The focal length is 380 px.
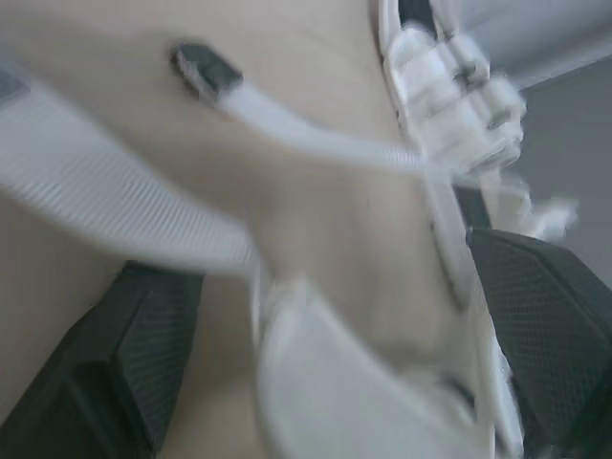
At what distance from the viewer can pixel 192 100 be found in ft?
0.396

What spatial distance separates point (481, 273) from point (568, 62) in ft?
3.286

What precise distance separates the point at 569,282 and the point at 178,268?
0.074 meters

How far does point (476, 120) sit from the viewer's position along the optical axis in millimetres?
256

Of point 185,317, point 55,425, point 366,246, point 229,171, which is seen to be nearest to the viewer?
point 55,425

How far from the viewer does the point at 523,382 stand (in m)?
0.076

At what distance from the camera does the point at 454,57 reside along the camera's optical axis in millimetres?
273

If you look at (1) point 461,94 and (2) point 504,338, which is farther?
(1) point 461,94

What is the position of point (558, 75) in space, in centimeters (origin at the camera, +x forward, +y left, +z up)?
(85.1, -56.5, 34.5)

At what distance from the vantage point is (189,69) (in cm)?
12.1

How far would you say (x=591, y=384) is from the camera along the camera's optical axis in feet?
0.200

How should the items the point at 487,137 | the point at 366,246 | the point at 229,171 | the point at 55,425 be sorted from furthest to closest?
the point at 487,137 → the point at 366,246 → the point at 229,171 → the point at 55,425

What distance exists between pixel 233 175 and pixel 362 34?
0.208m

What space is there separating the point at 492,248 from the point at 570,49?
1.025m

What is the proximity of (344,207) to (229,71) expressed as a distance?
0.241 feet

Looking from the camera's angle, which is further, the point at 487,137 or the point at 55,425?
the point at 487,137

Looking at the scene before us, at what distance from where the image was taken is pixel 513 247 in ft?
0.273

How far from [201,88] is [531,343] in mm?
114

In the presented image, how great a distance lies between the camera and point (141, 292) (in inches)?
2.64

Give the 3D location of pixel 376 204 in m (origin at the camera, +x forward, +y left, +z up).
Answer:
(0.197, -0.035, 0.012)

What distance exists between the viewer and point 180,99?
0.388ft

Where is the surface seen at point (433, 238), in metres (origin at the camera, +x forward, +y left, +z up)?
(0.250, -0.082, -0.008)

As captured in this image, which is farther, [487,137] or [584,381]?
[487,137]
